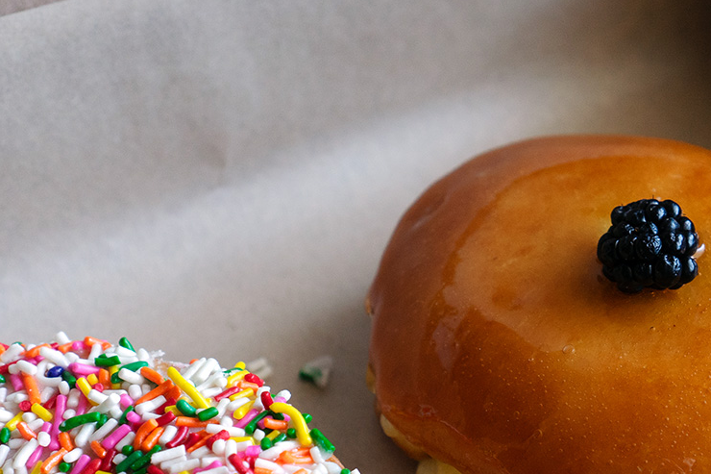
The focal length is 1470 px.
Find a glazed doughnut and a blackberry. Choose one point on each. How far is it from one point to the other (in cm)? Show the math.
Glazed doughnut: pixel (644, 371), depth ≈ 25.5 cm
Blackberry: pixel (649, 246), depth ≈ 25.4 cm
Offset across the image ≈ 2.2 cm
Depth offset = 25.5 − 25.4 = 0.1 cm
Distance = √(offset across the image² + depth offset²) = √(2.2² + 0.1²) = 2.2 cm
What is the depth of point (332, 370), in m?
0.314
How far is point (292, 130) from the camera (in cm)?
34.4
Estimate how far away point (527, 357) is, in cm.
26.0
